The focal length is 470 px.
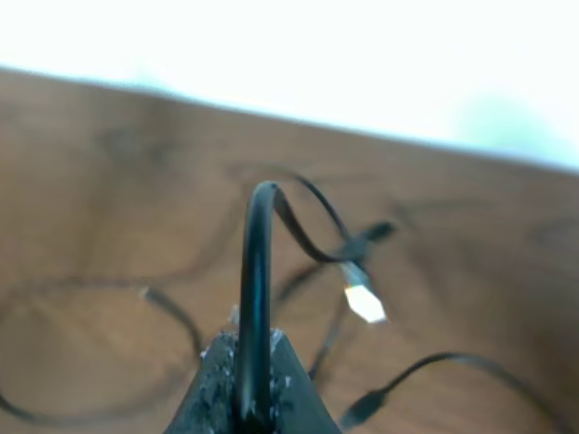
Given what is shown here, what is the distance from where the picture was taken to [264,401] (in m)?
0.068

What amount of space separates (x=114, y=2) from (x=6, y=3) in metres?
0.206

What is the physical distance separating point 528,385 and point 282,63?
0.405 metres

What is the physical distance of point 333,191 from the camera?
54.6 centimetres

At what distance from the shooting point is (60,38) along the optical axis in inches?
25.73

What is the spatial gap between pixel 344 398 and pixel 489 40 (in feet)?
1.133

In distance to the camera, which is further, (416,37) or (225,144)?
(225,144)

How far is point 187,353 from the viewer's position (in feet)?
1.478

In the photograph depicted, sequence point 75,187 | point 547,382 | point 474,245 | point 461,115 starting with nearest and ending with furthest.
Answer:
point 547,382 → point 474,245 → point 461,115 → point 75,187

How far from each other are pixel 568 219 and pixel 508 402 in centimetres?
20.2

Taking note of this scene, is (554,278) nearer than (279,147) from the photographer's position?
Yes

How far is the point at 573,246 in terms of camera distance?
48.1cm

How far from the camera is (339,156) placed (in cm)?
57.3

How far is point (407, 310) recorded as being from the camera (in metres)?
0.458

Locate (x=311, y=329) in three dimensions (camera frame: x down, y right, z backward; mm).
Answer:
(107, 19, -455)

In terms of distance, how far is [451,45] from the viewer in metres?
0.462

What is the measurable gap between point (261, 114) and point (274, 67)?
82 millimetres

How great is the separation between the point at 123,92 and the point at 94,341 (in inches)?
15.24

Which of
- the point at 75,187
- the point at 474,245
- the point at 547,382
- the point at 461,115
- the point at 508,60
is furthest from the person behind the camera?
the point at 75,187

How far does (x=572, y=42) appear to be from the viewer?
423 mm

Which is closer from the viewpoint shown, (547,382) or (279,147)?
(547,382)

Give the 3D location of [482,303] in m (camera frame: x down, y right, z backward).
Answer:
(0.080, 0.176, -0.456)

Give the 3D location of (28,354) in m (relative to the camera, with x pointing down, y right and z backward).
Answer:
(0.142, -0.268, -0.462)
